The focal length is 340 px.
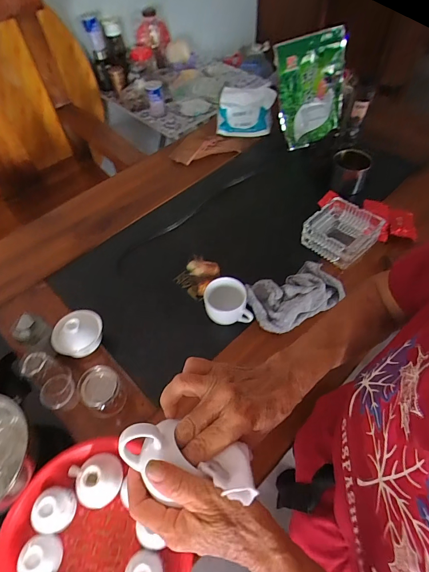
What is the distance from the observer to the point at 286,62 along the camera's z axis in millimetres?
852

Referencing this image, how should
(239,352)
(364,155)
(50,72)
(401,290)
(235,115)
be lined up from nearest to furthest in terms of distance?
(401,290) < (239,352) < (364,155) < (235,115) < (50,72)

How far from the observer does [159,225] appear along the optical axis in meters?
0.84

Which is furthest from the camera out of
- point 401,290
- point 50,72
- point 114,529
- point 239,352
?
point 50,72

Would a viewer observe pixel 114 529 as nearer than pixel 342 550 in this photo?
No

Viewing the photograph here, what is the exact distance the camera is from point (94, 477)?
1.564 feet

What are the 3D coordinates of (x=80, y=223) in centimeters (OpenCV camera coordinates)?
(-31.8, -14.8, 80.6)

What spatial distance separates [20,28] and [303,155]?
99.6 centimetres

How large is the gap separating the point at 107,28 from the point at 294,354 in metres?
1.60

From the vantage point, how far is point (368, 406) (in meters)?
0.31

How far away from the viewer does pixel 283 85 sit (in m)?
0.89

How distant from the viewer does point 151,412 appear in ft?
1.81

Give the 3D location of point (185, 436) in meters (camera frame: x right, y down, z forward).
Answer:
(-0.025, 0.130, 0.295)

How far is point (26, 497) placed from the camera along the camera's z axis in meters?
0.48

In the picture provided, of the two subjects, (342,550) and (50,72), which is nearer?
(342,550)

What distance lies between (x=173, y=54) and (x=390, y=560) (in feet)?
6.05

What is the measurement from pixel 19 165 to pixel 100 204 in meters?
0.65

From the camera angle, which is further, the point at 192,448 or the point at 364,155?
the point at 364,155

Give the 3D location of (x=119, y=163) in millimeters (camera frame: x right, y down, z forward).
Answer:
(-311, -403, 1119)

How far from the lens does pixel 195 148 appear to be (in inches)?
37.11

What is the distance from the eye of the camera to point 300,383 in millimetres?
330

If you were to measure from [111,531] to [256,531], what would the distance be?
32.0cm

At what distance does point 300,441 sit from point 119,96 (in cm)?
149.9
